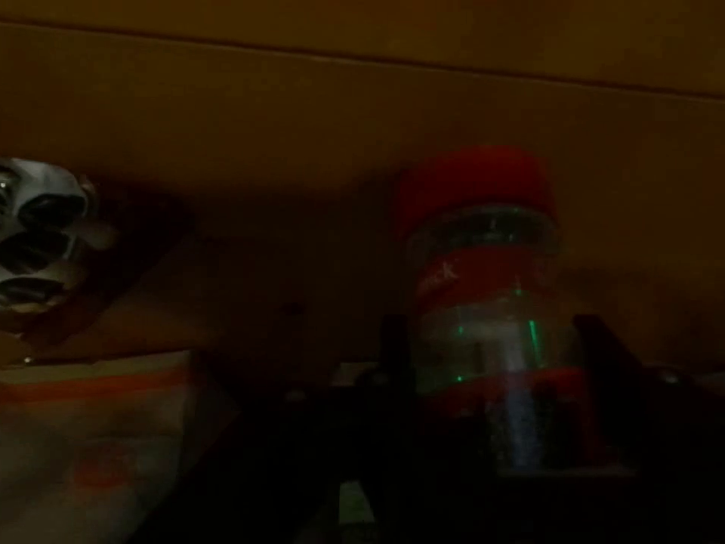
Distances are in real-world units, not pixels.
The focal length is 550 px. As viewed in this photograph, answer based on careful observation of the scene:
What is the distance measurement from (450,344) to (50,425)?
0.21 meters

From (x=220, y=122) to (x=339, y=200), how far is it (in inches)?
1.95

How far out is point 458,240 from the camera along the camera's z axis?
15.5 cm

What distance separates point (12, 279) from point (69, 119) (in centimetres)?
5.5

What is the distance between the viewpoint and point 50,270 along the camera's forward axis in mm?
188

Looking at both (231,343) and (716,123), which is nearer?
(716,123)

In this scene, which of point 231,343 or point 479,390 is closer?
point 479,390

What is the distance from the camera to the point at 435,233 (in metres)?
0.16

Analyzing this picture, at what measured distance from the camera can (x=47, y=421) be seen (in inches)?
10.20

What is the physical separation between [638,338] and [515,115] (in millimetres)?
160

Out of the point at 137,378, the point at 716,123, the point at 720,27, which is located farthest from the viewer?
the point at 137,378

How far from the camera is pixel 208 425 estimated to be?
0.28 metres

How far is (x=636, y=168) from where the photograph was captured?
0.626 ft

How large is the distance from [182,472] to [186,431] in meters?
0.02

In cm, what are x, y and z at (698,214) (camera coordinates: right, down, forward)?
(13.0, -2.2, 20.8)

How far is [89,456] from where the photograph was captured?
0.812 feet

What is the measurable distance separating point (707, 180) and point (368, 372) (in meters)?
0.15

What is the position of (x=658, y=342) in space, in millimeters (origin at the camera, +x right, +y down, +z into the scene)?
(153, 37, 279)

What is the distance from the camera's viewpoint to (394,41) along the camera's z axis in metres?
0.16

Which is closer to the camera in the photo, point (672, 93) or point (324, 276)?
point (672, 93)

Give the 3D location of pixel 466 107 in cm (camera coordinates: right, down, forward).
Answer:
(3.3, -5.2, 17.3)

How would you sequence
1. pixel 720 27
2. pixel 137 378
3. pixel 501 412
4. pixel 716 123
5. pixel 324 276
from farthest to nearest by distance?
pixel 137 378 > pixel 324 276 > pixel 716 123 > pixel 720 27 > pixel 501 412

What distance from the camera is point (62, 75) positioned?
166 millimetres
